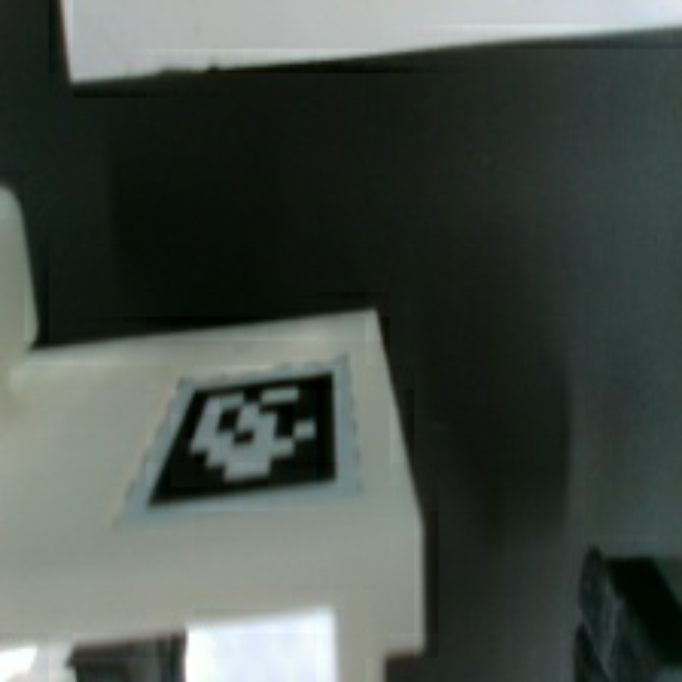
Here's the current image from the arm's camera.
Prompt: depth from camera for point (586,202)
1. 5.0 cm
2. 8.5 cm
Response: 2. 8.5 cm

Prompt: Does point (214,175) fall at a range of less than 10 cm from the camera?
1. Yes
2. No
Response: 1. Yes

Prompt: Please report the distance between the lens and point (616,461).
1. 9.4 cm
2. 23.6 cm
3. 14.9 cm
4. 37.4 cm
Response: 1. 9.4 cm

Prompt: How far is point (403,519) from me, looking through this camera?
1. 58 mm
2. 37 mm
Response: 2. 37 mm

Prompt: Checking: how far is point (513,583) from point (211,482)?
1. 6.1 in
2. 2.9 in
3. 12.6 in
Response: 2. 2.9 in

